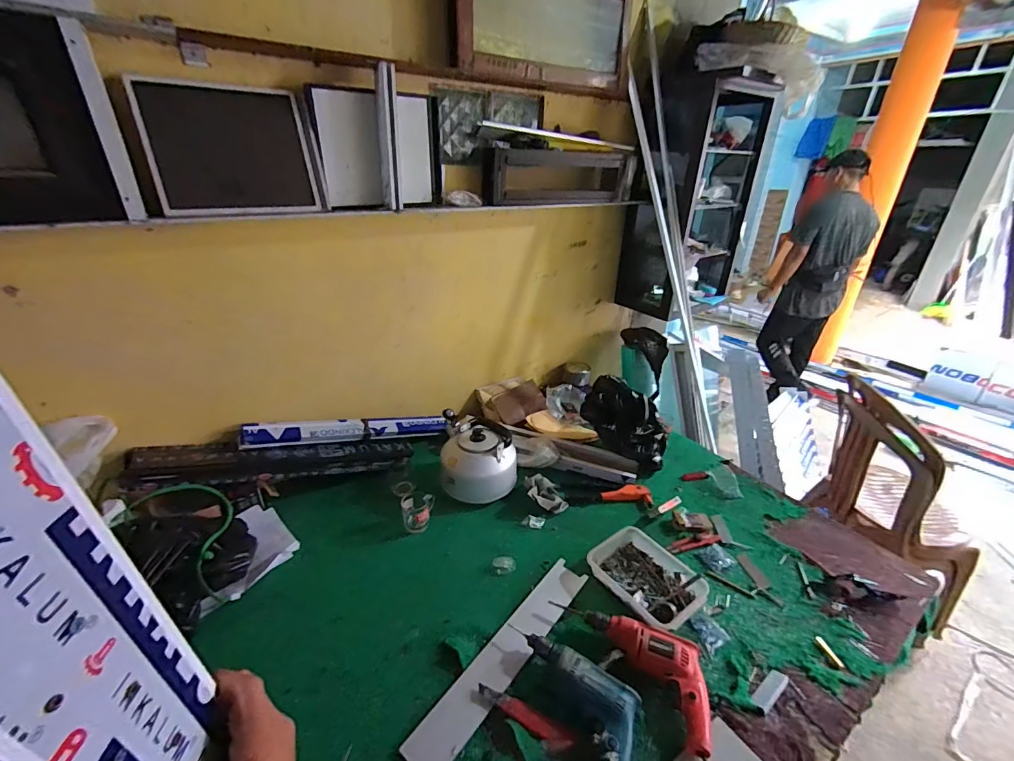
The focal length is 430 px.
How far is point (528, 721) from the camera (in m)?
0.701
